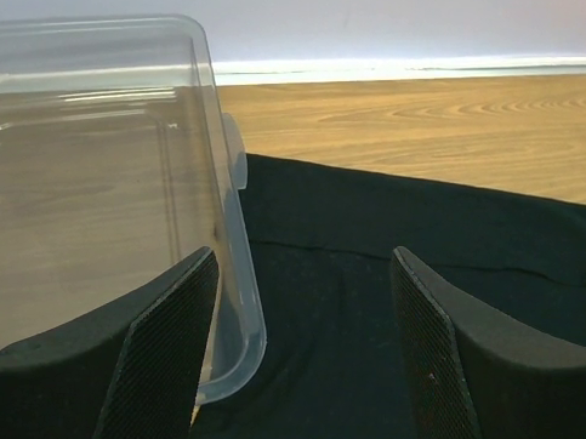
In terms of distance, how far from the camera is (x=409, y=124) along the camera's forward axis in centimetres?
59.0

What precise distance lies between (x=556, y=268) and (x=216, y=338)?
35.4 cm

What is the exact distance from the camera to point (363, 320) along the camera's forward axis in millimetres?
441

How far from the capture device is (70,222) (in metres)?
0.478

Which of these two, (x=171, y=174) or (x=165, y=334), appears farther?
(x=171, y=174)

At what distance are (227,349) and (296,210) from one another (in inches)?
6.59

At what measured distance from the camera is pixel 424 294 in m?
0.101

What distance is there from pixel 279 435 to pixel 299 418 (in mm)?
20

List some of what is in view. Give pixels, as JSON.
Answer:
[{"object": "clear bin", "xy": [233, 266]}]

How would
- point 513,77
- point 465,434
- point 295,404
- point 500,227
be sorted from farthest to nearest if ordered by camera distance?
point 513,77, point 500,227, point 295,404, point 465,434

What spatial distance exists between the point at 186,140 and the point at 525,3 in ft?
1.590

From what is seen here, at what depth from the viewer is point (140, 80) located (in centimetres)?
60.1

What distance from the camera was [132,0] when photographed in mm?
542

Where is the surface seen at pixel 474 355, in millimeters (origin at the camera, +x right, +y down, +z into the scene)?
(26, 20, 67)

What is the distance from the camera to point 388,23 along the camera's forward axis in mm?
609

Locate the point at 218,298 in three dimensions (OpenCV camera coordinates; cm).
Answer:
(-6.8, 7.3, 44.7)

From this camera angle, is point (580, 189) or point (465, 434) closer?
point (465, 434)

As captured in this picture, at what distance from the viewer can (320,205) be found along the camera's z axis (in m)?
0.506
